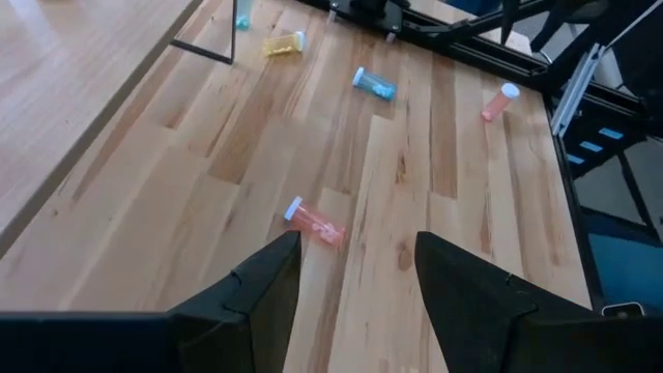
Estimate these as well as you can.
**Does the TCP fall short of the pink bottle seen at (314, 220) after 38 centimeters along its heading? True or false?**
False

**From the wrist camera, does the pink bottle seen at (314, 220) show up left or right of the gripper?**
Hmm, left.

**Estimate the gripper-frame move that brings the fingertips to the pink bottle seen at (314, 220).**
The gripper should go 3.2 centimeters to the left, 9.8 centimeters down and 23.0 centimeters forward.

